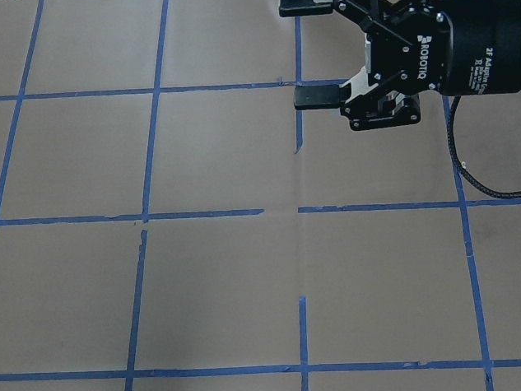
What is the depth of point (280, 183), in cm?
90.5
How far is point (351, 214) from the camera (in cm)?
87.3
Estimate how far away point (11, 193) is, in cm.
92.4
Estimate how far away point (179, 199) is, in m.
0.903
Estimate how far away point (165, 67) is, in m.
1.010
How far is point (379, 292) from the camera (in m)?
0.827
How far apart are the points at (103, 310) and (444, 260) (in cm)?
50.2
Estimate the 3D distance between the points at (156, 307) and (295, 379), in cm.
22.5
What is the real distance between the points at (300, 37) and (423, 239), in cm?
43.0
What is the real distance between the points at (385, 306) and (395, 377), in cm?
9.9
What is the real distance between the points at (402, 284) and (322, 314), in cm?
12.4
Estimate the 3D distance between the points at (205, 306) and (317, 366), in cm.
18.2
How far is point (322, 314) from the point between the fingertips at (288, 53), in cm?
45.6
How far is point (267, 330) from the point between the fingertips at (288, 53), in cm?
46.4
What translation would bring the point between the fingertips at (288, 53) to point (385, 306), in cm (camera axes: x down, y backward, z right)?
25.1, -37.5, 13.8
